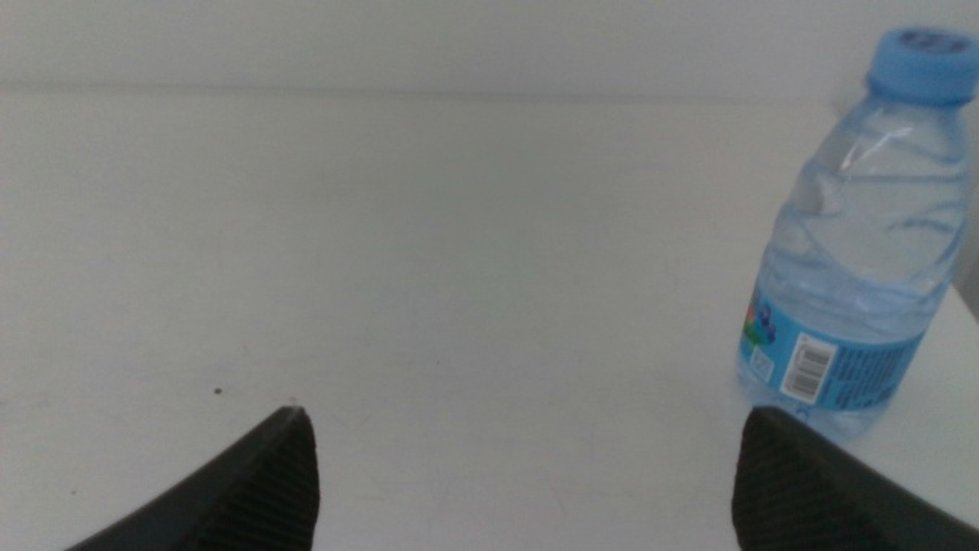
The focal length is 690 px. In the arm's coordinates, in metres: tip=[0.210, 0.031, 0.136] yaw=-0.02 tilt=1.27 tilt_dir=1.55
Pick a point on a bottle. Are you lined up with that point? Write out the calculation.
Bottle: pixel (861, 251)
Spot straight below the gripper: below the picture
Offset right in the picture ≈ 0.117 m
Offset up in the picture ≈ 0.115 m
Picture right, in the arm's axes = (cos(yaw), sin(yaw)) = (cos(-0.02), sin(-0.02)) = (1.000, -0.020)
Picture up, in the arm's axes = (-sin(yaw), cos(yaw)) = (0.020, 1.000)
Move = offset right · picture right + offset up · picture up = 0.117 · (1.000, -0.020) + 0.115 · (0.020, 1.000) = (0.119, 0.113) m
Goal = tip + move = (0.210, 0.031) + (0.119, 0.113) = (0.329, 0.144) m
Length of the move = √(0.119² + 0.113²) = 0.164 m
Lined up (within 0.02 m)? 0.164 ≥ 0.02, so no
